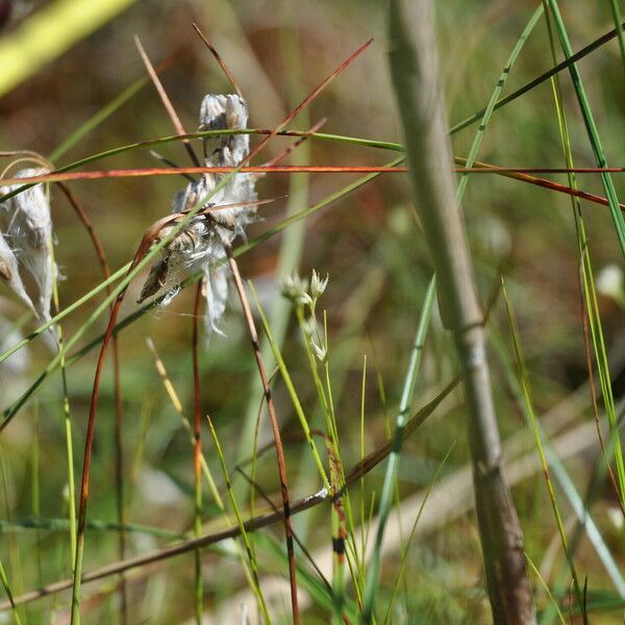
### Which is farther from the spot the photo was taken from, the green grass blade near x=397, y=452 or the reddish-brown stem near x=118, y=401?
The reddish-brown stem.

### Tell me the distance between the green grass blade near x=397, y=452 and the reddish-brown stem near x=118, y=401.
8.6 centimetres.

